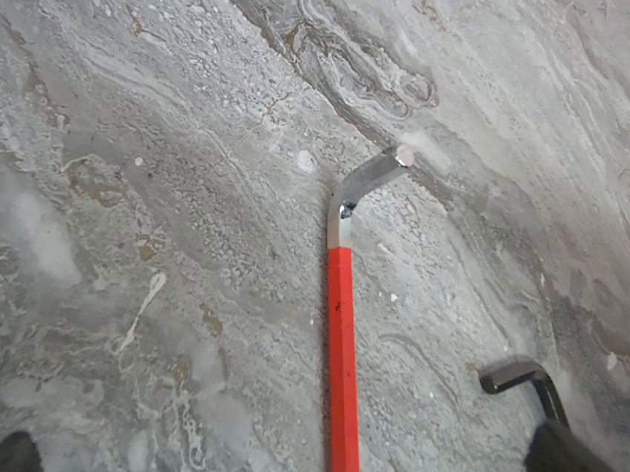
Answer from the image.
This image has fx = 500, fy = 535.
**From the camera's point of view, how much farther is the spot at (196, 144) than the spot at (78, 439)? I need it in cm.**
About 4.5 cm.

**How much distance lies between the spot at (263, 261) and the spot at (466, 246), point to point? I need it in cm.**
About 12.1 cm.

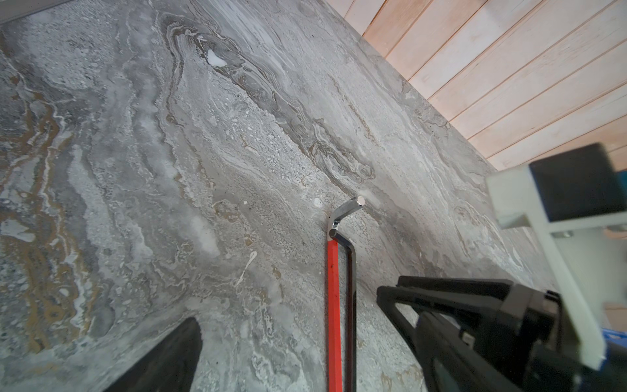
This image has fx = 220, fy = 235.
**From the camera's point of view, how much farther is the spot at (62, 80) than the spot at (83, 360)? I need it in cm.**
About 4.3 cm.

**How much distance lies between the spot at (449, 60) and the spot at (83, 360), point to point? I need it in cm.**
About 63.8 cm.

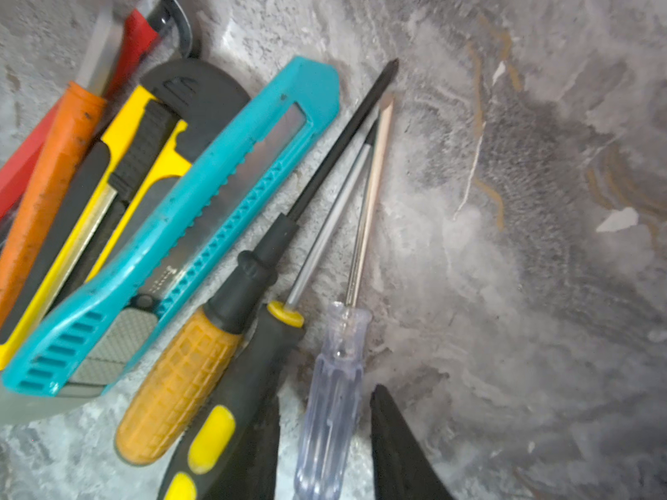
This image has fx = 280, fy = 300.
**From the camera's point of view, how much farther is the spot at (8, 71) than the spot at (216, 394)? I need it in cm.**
About 2.0 cm.

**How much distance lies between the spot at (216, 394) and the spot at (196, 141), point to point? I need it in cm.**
About 8.2 cm.

